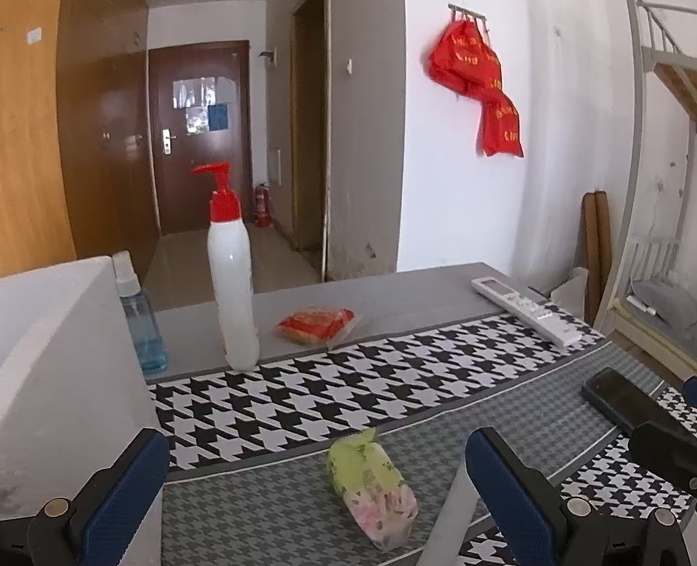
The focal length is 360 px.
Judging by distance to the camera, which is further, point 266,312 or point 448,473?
point 266,312

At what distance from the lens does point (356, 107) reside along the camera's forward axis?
1593mm

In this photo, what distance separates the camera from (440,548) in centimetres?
16.9

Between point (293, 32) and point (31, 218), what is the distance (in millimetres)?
2188

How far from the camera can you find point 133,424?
176 mm

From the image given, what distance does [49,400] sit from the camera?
0.09m

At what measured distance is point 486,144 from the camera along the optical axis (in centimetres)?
136.6

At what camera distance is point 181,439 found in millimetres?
248

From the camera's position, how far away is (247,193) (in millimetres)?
3624

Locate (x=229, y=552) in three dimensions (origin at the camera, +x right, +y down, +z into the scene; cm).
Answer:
(-7.0, 16.4, 16.4)

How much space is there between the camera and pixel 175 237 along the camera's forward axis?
3.36 m

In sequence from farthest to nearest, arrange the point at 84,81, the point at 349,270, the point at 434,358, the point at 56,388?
the point at 349,270
the point at 84,81
the point at 434,358
the point at 56,388

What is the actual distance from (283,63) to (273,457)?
314.1 cm

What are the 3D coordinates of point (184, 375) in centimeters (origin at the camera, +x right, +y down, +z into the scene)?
(-16.4, 9.1, 32.4)

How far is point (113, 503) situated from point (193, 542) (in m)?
0.16

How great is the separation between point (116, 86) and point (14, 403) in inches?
94.17

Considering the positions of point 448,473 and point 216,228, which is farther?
point 216,228

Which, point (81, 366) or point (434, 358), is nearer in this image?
point (81, 366)

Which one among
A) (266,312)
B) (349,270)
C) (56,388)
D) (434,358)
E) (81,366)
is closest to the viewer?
(56,388)

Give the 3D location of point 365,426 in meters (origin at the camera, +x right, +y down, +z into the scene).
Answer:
(0.016, 0.117, 0.278)

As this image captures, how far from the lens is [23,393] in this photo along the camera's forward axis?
0.07 meters

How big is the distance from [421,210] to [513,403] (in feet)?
3.95

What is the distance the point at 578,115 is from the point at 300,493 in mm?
2210
